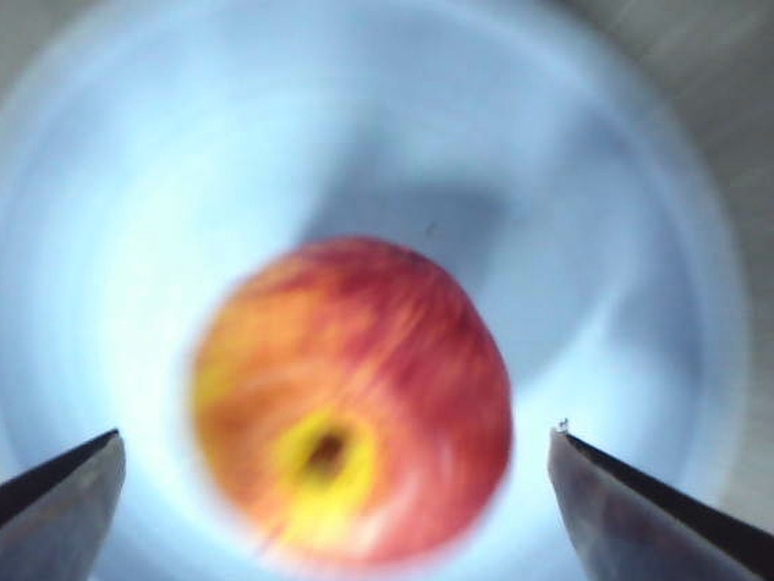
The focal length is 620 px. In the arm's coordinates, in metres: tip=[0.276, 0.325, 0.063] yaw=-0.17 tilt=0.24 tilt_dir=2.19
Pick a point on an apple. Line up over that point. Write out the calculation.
Apple: pixel (356, 440)
Where the gripper would land: (345, 447)
Gap right in the picture ≈ 0.005 m
Gap up in the picture ≈ 0.008 m
Picture right, in the arm's axes = (cos(yaw), sin(yaw)) = (cos(-0.17), sin(-0.17)) = (0.986, -0.169)
Picture up, in the arm's axes = (-sin(yaw), cos(yaw)) = (0.169, 0.986)
Move = gap right * picture right + gap up * picture up = 0.005 * (0.986, -0.169) + 0.008 * (0.169, 0.986) = (0.006, 0.007) m
Goal = tip + move = (0.276, 0.325) + (0.006, 0.007) = (0.282, 0.332) m
Length of the move = sqrt(0.006^2 + 0.007^2) = 0.009 m
Lined up to begin with (within 0.02 m)? 0.009 < 0.02, so yes
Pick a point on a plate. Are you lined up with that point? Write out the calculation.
Plate: pixel (76, 275)
Where the gripper would land: (345, 447)
Gap right in the picture ≈ -0.091 m
Gap up in the picture ≈ 0.028 m
Picture right, in the arm's axes = (cos(yaw), sin(yaw)) = (cos(-0.17), sin(-0.17)) = (0.986, -0.169)
Picture up, in the arm's axes = (-sin(yaw), cos(yaw)) = (0.169, 0.986)
Move = gap right * picture right + gap up * picture up = -0.091 * (0.986, -0.169) + 0.028 * (0.169, 0.986) = (-0.085, 0.043) m
Goal = tip + move = (0.276, 0.325) + (-0.085, 0.043) = (0.191, 0.368) m
Length of the move = sqrt((-0.085)^2 + 0.043^2) = 0.095 m
Lined up (within 0.02 m)? 0.095 >= 0.02, so no
